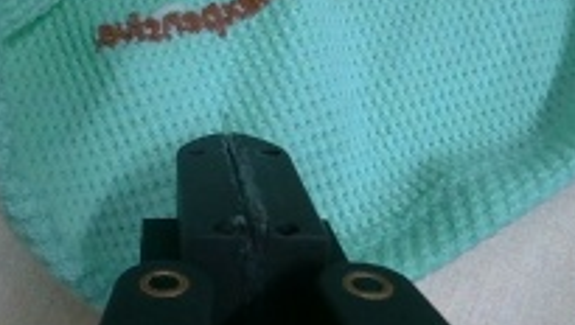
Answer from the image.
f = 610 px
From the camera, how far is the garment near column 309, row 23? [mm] About 125 millimetres.
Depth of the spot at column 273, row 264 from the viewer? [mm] About 76 millimetres.
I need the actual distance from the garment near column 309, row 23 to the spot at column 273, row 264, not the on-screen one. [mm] About 64 millimetres.
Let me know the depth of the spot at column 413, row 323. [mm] About 66 millimetres.
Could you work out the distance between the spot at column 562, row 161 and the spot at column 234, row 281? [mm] About 86 millimetres.
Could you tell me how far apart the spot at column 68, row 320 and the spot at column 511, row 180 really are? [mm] About 88 millimetres.
